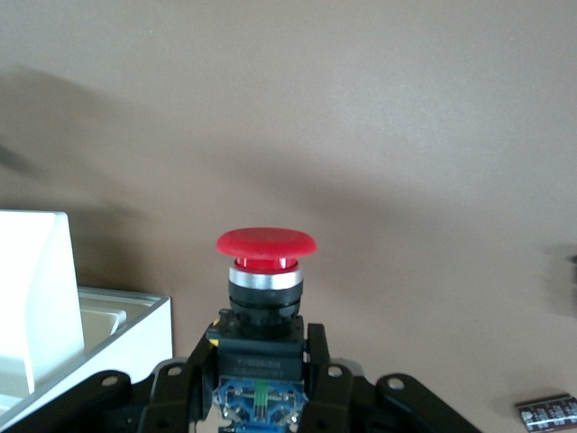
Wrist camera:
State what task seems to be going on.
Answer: Picking up or moving a push button
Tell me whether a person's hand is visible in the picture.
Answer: No, there is no person's hand in view.
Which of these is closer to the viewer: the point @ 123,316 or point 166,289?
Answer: Looking at the point @ 123,316 and point 166,289, what sits nearer the lens is the point @ 123,316.
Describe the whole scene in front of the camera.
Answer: Black gripper fingers hold a mushroom-style push button with a red cap, a silver ring and a black body, with a clear blue part at its base. Behind it is a plain beige-grey surface with soft shadows. A white box-like object is on the left, and a small dark board-like piece is at the right edge.
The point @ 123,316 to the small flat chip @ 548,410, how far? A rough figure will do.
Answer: The point @ 123,316 and the small flat chip @ 548,410 sit about 504 millimeters from each other.
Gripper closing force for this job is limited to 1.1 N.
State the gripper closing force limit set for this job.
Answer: 1.1 N
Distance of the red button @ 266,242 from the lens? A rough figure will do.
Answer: The depth of the red button @ 266,242 is 142 millimeters.
